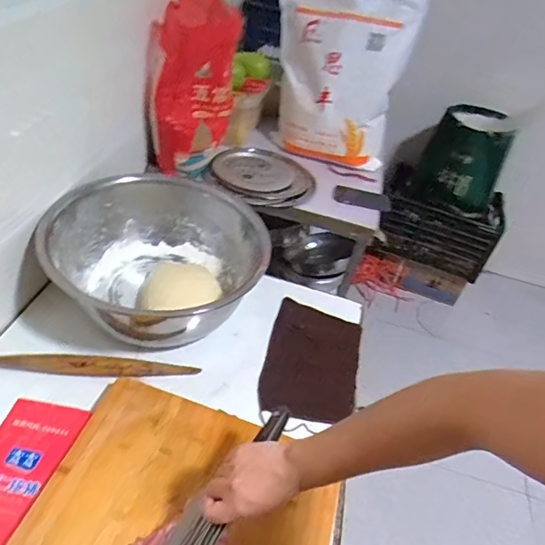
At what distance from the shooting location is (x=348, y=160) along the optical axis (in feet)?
4.483

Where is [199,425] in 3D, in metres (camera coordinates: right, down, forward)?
(-0.109, 0.228, 0.700)

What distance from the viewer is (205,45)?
1059 millimetres

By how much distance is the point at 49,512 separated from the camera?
22.95 inches

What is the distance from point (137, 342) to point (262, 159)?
75.8 cm

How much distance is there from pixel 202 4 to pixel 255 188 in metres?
0.441

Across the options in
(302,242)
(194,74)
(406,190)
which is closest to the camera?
(194,74)

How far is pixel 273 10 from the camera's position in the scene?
5.163 ft

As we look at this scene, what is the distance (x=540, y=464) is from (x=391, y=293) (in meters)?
1.877

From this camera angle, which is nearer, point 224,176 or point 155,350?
point 155,350

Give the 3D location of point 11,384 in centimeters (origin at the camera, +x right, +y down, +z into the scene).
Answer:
(-40.3, 17.2, 72.2)

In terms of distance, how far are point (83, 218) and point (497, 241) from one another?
1.748m

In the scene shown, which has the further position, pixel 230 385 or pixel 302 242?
pixel 302 242

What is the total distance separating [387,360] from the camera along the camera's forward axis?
2071 millimetres

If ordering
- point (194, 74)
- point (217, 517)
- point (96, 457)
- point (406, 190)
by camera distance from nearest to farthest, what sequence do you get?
point (217, 517) < point (96, 457) < point (194, 74) < point (406, 190)

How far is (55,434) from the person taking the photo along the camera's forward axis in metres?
0.681

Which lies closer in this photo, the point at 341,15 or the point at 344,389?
the point at 344,389

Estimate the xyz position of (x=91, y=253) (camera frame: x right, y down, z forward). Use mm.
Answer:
(-371, -39, 959)

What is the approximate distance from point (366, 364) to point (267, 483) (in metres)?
1.620

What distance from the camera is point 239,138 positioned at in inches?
54.63

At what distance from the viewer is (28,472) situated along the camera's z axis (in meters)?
0.632

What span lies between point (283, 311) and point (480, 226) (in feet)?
4.601

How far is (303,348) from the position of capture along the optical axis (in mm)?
945
